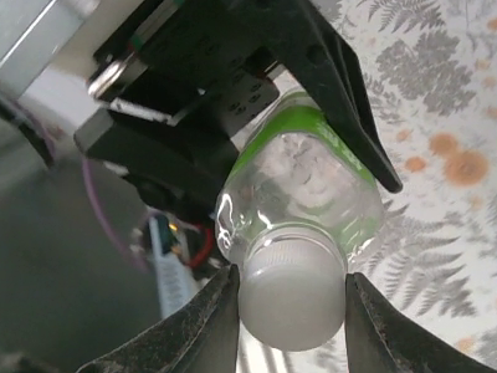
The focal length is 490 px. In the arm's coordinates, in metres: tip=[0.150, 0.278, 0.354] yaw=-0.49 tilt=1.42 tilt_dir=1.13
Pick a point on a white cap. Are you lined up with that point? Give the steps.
White cap: pixel (292, 300)
Spot straight below the gripper: (293, 279)
Offset right in the picture ~ 0.002 m
Offset up in the picture ~ -0.010 m
Picture right, in the arm's axes = (cos(yaw), sin(yaw)) = (cos(-0.49), sin(-0.49)) = (0.882, -0.471)
Picture up, in the arm's axes = (-sin(yaw), cos(yaw)) = (0.471, 0.882)
Move = offset right * picture right + offset up * picture up = 0.002 * (0.882, -0.471) + (-0.010) * (0.471, 0.882) = (-0.003, -0.010) m
New position = tip + move = (0.150, 0.278) + (-0.003, -0.010) = (0.147, 0.268) m
Distance to move = sqrt((-0.003)**2 + (-0.010)**2) = 0.010 m
Lined up (within 0.02 m)? 0.010 < 0.02, so yes
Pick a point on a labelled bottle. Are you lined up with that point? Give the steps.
Labelled bottle: pixel (301, 211)
Spot straight below the gripper: (293, 279)
Offset right in the picture ~ -0.002 m
Offset up in the picture ~ 0.032 m
Picture right, in the arm's axes = (cos(yaw), sin(yaw)) = (cos(-0.49), sin(-0.49)) = (0.882, -0.471)
Picture up, in the arm's axes = (-sin(yaw), cos(yaw)) = (0.471, 0.882)
Move = offset right * picture right + offset up * picture up = -0.002 * (0.882, -0.471) + 0.032 * (0.471, 0.882) = (0.013, 0.029) m
New position = tip + move = (0.150, 0.278) + (0.013, 0.029) = (0.163, 0.307) m
Distance to move = sqrt(0.013**2 + 0.029**2) = 0.032 m
Lined up (within 0.02 m)? 0.032 >= 0.02, so no
